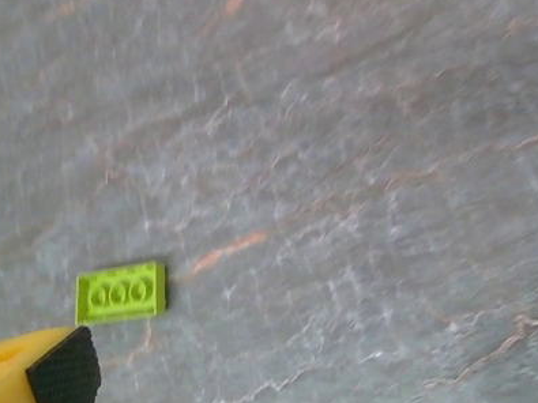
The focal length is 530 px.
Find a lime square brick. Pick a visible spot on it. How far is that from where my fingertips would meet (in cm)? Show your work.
Where the fingertips would meet: pixel (344, 352), depth: about 9.3 cm
Lime square brick: pixel (120, 293), depth: about 34.3 cm
Ahead = object depth - fingertip depth = 34.3 - 9.3 = 25.0 cm
Right of the fingertips: about -14.4 cm
Down from the fingertips: about 5.6 cm
Distance = sqrt(ahead^2 + right^2 + down^2) = sqrt(25.0^2 + (-14.4)^2 + 5.6^2) = 29.4 cm
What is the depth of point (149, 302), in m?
0.333
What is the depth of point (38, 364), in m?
0.077
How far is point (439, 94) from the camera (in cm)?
30.8
